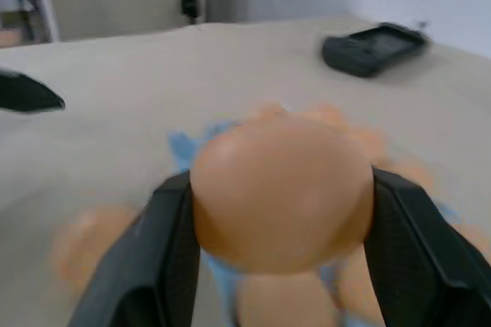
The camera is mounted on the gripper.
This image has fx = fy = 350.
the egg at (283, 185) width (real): 4.3 cm.
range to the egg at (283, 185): 7.7 cm.
